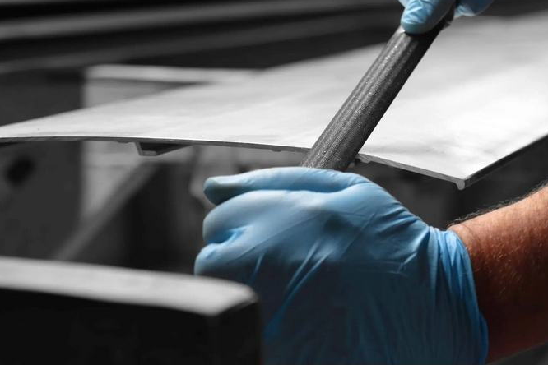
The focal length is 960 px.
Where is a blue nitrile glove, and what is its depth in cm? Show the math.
Pixel: (343, 271)
Endpoints: (205, 190), (486, 340)
Size in pixels = sqrt((486 - 205)^2 + (340 - 190)^2) = 319 px
Real size: about 15.0 cm
Distance from the camera = focal length * real size / size in pixels = 960 * 15.0 / 319 = 45.1 cm
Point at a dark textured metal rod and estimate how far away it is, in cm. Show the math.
Pixel: (369, 99)
Endpoints: (318, 167), (450, 11)
Size in pixels = sqrt((450 - 318)^2 + (167 - 11)^2) = 204 px
Real size: about 11.7 cm
Distance from the camera = focal length * real size / size in pixels = 960 * 11.7 / 204 = 55.1 cm
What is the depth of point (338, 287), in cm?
44.4
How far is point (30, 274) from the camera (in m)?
0.347
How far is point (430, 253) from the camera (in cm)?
47.7
